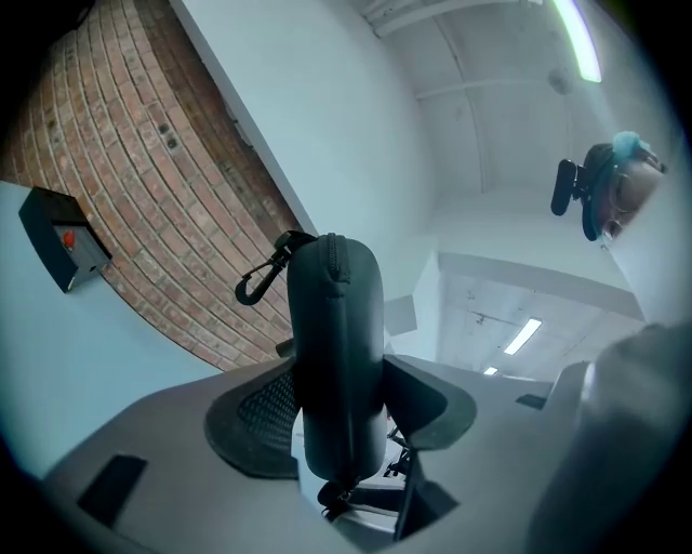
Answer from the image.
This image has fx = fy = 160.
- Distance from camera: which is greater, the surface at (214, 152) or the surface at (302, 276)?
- The surface at (214, 152)
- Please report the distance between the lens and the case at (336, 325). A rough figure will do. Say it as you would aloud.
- Nine centimetres
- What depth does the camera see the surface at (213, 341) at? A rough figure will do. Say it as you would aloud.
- Fifty-two centimetres
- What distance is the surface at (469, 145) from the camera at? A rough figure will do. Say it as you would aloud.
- One hundred ten centimetres
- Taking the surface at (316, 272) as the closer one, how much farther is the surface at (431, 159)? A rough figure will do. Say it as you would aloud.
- One hundred twenty-eight centimetres
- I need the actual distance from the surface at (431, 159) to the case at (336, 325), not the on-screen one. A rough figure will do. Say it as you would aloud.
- Two hundred two centimetres
